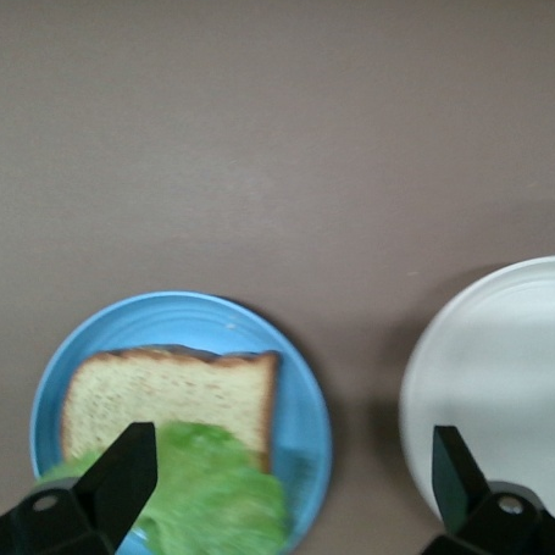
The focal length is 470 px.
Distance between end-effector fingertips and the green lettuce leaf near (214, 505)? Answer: 6.5 inches
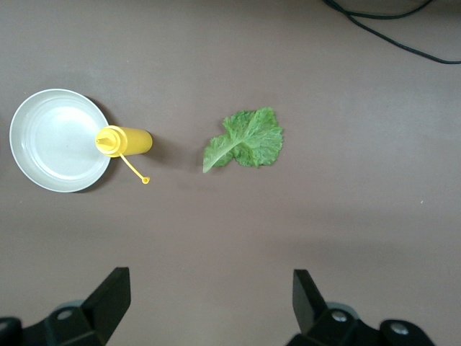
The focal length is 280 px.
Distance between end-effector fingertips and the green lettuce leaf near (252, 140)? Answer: 15.5 inches
